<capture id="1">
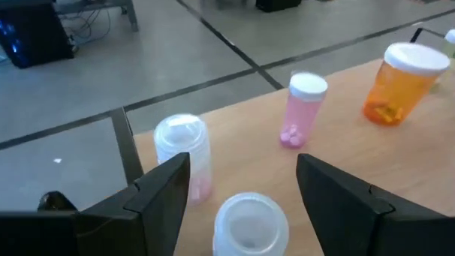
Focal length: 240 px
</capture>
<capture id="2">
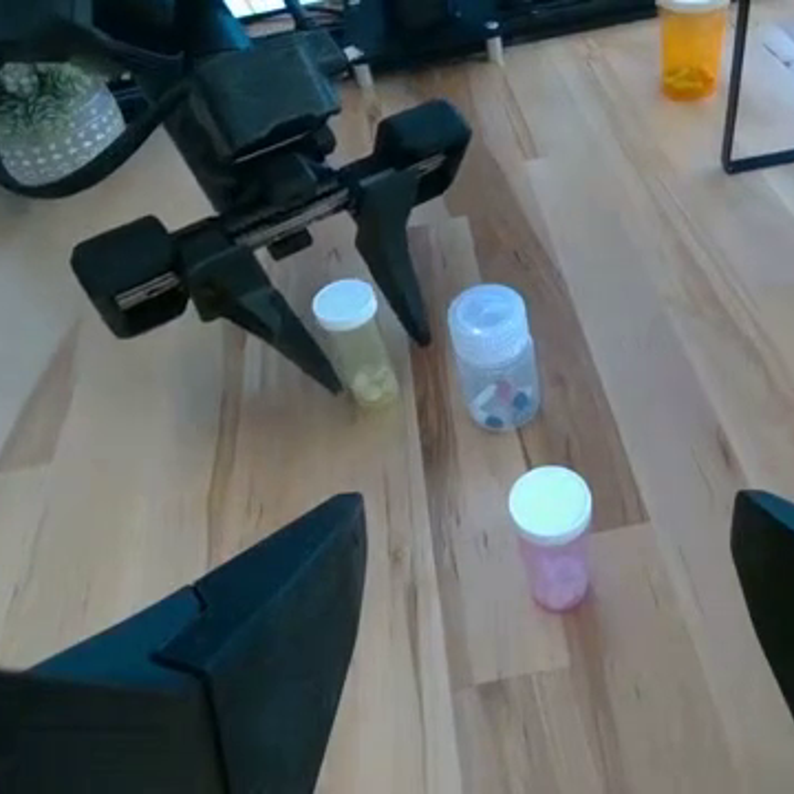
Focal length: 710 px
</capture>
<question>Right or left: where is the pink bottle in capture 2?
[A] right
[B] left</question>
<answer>[A] right</answer>
